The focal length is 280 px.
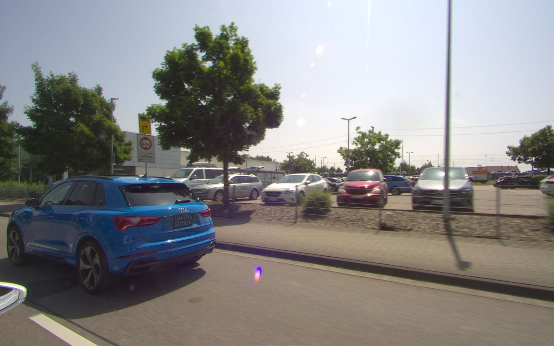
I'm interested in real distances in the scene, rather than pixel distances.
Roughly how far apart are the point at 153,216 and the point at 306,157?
5291 cm

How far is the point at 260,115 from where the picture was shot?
10.6 meters

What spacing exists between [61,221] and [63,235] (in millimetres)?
206

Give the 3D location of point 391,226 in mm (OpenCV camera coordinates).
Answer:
(3106, 1264, 7708)

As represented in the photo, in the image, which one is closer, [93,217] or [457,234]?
[93,217]

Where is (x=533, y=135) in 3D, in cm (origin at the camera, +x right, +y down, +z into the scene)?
(3266, -530, 3615)

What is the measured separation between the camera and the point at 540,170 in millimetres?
36157

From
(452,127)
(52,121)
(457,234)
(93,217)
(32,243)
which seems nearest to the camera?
(93,217)

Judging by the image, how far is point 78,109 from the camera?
18674mm

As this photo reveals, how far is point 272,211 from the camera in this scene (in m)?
10.2

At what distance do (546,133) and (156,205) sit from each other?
1832 inches

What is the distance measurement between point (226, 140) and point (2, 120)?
1253 inches

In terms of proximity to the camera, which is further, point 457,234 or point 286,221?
point 286,221

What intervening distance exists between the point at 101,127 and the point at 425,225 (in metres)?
18.5

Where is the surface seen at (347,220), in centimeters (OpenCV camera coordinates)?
(210, 121, 850)

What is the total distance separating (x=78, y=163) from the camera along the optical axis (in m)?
18.3

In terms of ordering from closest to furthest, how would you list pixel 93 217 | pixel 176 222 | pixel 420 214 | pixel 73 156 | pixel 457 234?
pixel 176 222 < pixel 93 217 < pixel 457 234 < pixel 420 214 < pixel 73 156

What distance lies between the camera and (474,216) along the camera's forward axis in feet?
25.9

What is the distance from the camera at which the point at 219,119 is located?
10453 mm

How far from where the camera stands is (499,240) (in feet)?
20.4

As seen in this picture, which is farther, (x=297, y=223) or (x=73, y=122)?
(x=73, y=122)

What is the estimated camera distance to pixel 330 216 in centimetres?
903

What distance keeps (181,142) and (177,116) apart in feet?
4.16
